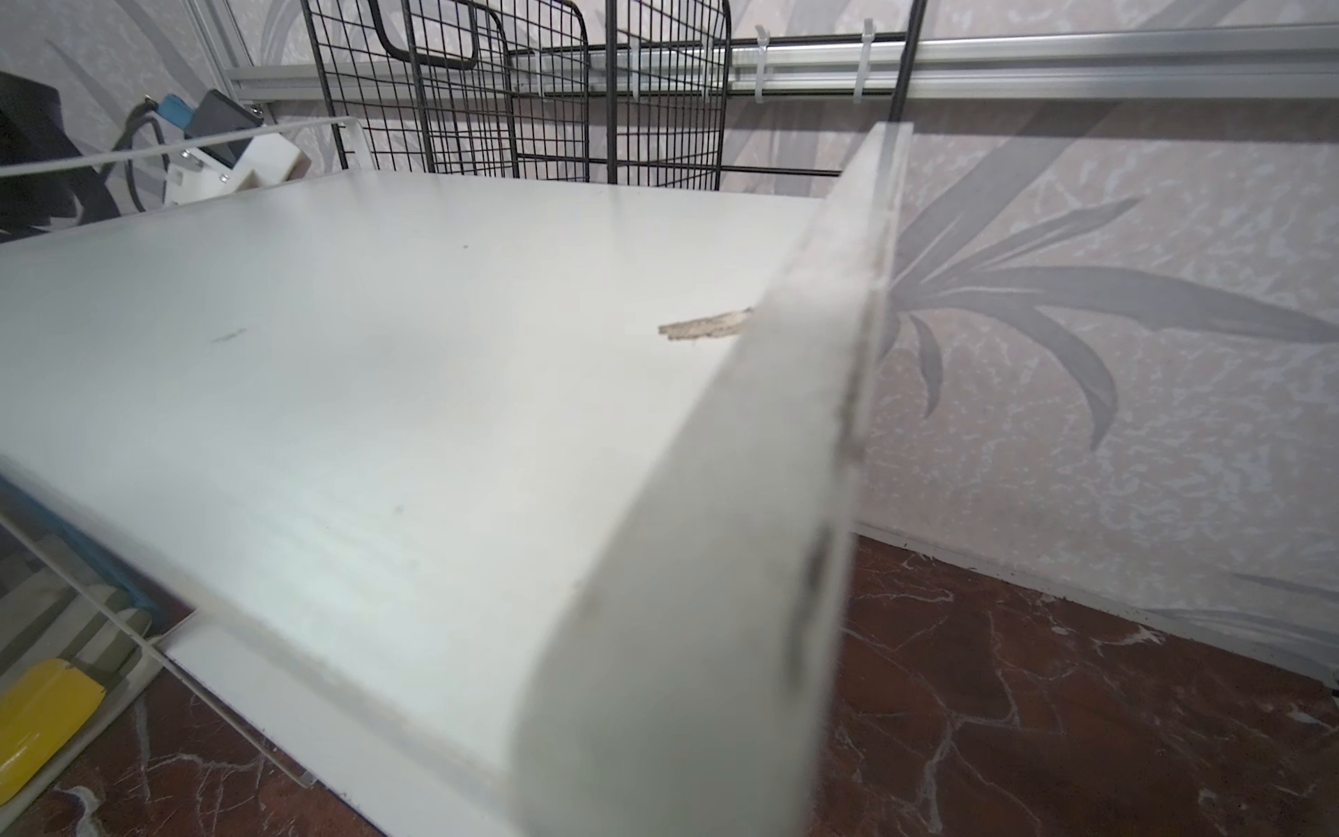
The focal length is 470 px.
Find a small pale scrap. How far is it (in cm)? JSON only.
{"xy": [713, 326], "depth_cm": 9.2}
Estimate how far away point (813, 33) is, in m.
0.342
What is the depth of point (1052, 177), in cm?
32.6
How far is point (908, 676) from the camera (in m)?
0.388
